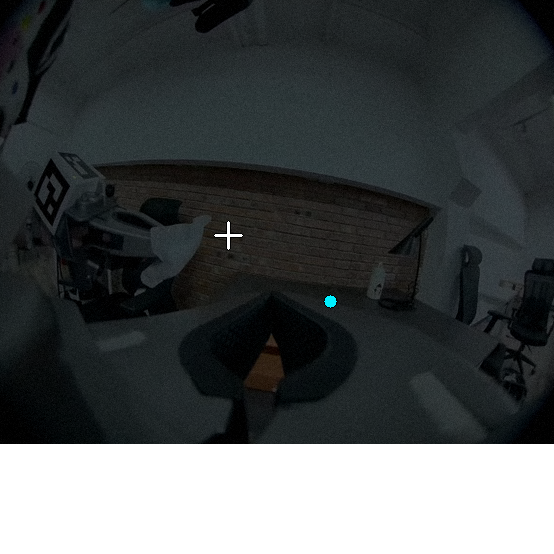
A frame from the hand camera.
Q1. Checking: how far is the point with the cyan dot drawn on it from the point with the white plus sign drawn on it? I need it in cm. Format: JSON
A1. {"value_cm": 74.1}

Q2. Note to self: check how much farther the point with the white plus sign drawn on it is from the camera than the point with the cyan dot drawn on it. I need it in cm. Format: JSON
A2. {"value_cm": 26.5}

